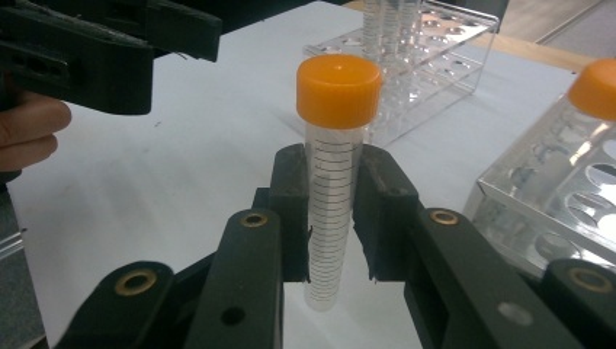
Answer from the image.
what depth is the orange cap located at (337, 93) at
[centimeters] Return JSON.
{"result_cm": 6.4}
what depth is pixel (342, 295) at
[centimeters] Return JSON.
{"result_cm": 18.4}
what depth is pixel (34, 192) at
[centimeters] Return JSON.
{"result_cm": 26.0}
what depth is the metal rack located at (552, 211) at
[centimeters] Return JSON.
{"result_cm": 12.9}
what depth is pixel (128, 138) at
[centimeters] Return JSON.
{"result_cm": 30.3}
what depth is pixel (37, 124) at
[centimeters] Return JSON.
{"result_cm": 15.5}
